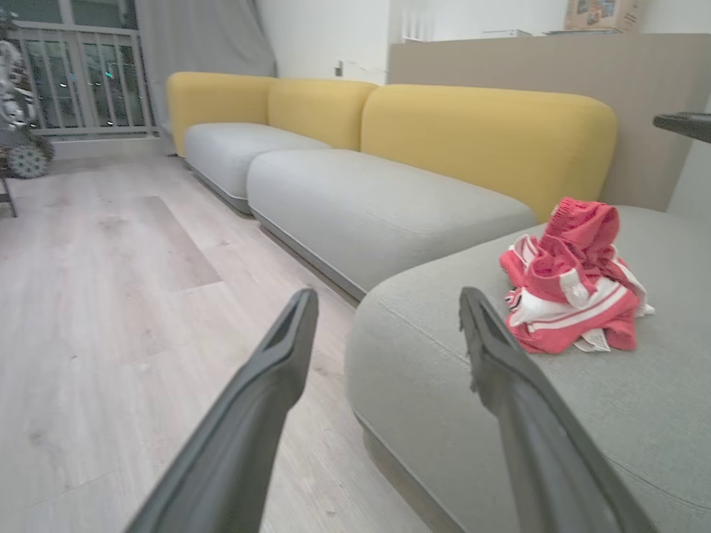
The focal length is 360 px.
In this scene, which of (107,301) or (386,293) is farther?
(107,301)

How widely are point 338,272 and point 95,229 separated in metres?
1.24

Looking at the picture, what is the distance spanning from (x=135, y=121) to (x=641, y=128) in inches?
144.50

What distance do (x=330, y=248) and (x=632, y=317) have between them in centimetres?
87.3

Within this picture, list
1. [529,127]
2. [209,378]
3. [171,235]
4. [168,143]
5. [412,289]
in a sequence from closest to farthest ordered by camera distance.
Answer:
1. [412,289]
2. [209,378]
3. [529,127]
4. [171,235]
5. [168,143]

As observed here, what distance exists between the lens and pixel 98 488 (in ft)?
2.16

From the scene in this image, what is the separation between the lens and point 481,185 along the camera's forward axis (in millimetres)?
1324

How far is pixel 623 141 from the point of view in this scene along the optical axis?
112.2 cm

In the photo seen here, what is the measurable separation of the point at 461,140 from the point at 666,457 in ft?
4.12

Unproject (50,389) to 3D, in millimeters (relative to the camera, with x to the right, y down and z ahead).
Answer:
(-673, 273, 860)

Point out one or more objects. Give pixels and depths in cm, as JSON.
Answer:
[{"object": "clothing", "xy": [572, 284], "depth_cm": 40.9}]

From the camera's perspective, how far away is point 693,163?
1.15m

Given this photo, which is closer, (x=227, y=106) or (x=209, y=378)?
(x=209, y=378)

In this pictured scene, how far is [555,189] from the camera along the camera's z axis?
109.8 cm

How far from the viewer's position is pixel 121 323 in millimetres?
1090

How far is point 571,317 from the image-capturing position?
42.4cm

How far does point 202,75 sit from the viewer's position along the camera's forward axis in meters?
2.51

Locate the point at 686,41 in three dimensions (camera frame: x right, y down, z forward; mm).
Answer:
(985, -676, 914)
